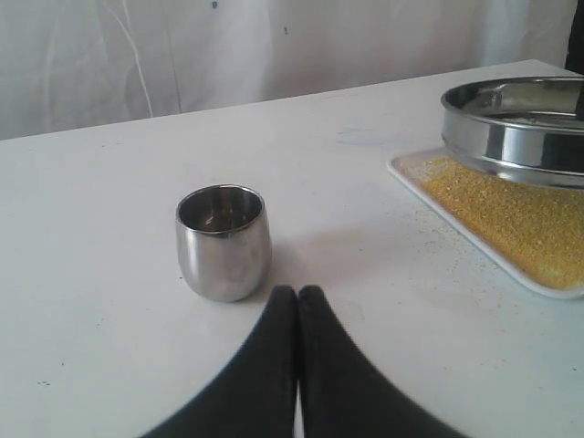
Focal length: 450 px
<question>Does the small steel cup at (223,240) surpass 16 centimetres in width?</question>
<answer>No</answer>
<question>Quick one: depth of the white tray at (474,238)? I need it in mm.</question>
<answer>It's 415 millimetres away.</answer>
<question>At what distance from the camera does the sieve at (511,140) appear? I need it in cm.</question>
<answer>Looks like 31 centimetres.</answer>
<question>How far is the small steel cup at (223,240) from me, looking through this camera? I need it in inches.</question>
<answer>About 12 inches.</answer>
